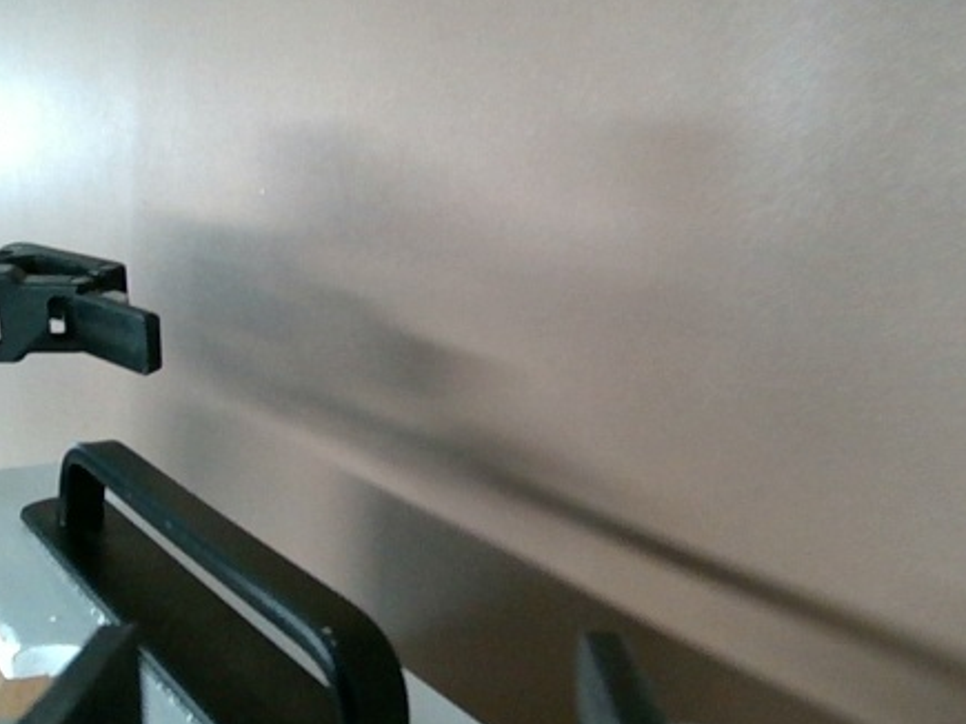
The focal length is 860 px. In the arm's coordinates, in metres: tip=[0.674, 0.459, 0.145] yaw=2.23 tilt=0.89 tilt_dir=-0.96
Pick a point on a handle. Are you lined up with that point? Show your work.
Handle: pixel (265, 611)
Where the gripper would land, going straight down: (366, 658)
Gap right in the picture ≈ -0.023 m
Gap up in the picture ≈ 0.005 m
Picture right, in the arm's axes = (cos(yaw), sin(yaw)) = (cos(2.23), sin(2.23)) = (-0.612, 0.790)
Picture up, in the arm's axes = (-sin(yaw), cos(yaw)) = (-0.790, -0.612)
Move = gap right · picture right + gap up · picture up = -0.023 · (-0.612, 0.790) + 0.005 · (-0.790, -0.612) = (0.010, -0.021) m
Target = tip + move = (0.674, 0.459) + (0.010, -0.021) = (0.684, 0.438) m
Length of the move = √(0.010² + (-0.021)²) = 0.023 m
Lined up (within 0.02 m)? 0.023 ≥ 0.02, so no
